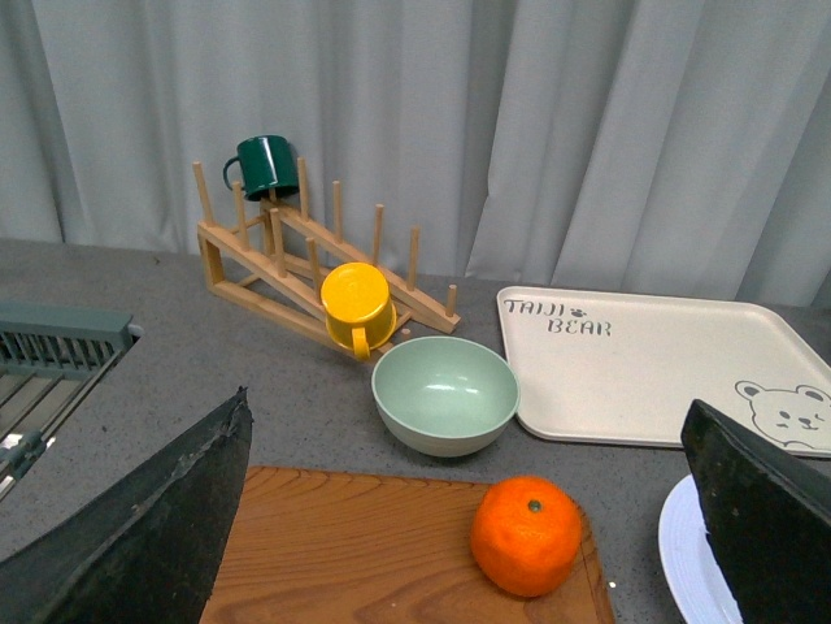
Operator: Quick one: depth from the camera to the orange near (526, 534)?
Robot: 32.9cm
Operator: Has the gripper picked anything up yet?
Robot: No, it isn't holding anything.
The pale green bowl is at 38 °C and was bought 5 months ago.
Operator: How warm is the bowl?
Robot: The bowl is at 38 °C.
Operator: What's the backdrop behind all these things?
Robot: A pale grey curtain hangs behind them.
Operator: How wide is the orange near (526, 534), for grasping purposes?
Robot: 7.0cm
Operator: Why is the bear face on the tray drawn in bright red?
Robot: It isn't red; it's drawn in dark lines.
